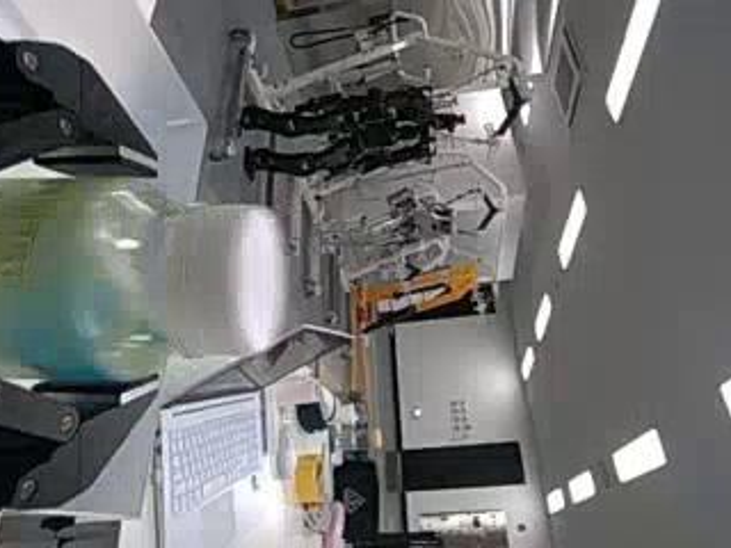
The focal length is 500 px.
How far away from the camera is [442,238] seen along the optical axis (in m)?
4.409

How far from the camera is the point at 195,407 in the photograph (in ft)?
2.546

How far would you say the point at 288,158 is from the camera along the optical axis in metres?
3.123

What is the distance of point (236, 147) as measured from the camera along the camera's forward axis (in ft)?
10.142

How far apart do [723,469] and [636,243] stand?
177.3 cm

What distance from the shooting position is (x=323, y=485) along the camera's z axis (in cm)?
128.2

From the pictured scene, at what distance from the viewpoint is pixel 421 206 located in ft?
13.285

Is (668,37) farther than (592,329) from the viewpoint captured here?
No

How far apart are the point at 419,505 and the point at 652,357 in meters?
6.351

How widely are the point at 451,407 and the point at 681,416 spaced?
19.077ft

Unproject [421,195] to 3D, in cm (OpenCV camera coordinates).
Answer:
(48.5, -68.7, 431.4)

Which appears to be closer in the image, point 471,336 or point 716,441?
point 716,441

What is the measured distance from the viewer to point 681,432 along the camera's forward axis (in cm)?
355.3

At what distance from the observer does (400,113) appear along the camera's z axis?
2.929 metres

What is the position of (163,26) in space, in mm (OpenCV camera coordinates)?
(-1047, -1286, 2543)

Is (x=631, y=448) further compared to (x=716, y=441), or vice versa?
(x=631, y=448)

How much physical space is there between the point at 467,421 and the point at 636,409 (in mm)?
4912
